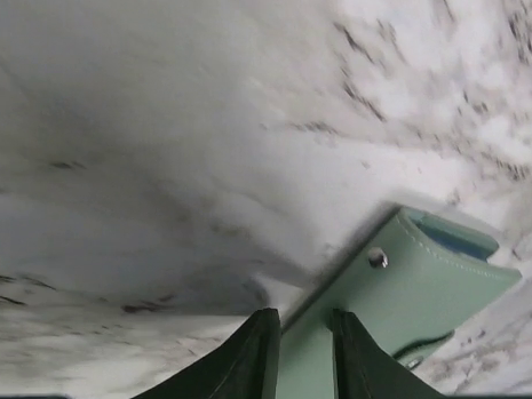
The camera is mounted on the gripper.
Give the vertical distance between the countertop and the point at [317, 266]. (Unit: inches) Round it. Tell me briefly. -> Measured up from the countertop, the point at [317, 266] is at 0 inches.
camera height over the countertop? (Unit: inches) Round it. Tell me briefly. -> The lens's height over the countertop is 3 inches.
